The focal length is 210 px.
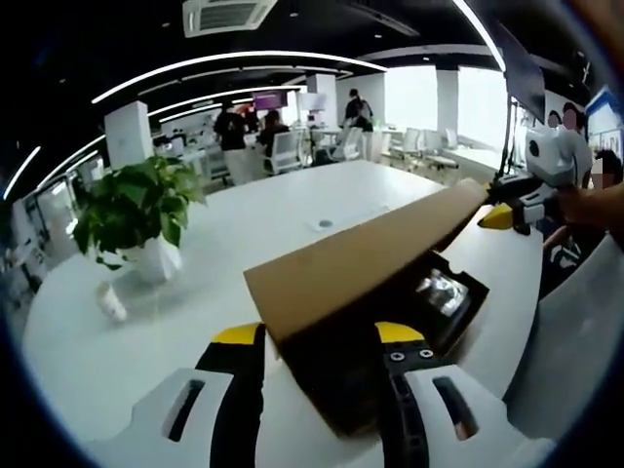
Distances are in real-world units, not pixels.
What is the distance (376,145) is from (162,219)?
4069mm

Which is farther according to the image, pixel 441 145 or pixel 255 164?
pixel 441 145

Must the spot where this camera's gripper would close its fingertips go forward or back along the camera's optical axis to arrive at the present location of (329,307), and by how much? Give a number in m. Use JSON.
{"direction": "back", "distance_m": 0.030}

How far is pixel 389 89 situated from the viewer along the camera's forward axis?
4.454 m

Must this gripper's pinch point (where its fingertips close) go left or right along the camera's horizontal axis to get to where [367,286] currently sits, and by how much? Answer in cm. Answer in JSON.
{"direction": "right", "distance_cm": 2.7}

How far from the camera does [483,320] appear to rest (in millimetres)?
271

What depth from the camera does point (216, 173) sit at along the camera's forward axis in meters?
2.709

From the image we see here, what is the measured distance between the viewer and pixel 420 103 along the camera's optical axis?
397.2 cm

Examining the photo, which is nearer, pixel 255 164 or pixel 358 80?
pixel 255 164

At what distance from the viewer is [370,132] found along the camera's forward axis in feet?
10.893

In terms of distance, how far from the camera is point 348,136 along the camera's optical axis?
291.1 centimetres

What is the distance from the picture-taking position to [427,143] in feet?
10.850

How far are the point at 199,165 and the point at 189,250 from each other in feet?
9.644

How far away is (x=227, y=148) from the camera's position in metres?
2.453

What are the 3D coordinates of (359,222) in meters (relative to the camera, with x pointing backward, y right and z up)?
(-0.596, 0.118, 0.031)

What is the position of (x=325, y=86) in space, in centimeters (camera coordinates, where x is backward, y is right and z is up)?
(-521.8, 19.0, 455.2)

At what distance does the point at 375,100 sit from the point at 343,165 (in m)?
5.318

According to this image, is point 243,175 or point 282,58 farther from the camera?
point 282,58

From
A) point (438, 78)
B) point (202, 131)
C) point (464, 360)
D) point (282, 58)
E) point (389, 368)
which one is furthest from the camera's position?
point (202, 131)

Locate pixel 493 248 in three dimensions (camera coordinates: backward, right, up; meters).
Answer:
(-0.440, 0.509, -0.043)

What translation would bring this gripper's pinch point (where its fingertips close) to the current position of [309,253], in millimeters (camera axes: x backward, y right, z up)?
(-5, -3, 38)

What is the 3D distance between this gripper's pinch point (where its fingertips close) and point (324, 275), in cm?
3.0

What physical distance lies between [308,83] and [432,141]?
4396 mm

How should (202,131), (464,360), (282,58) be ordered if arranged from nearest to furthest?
(464,360) → (282,58) → (202,131)

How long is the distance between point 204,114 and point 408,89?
19.624 feet

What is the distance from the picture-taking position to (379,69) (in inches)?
166.62

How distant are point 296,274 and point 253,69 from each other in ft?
19.800
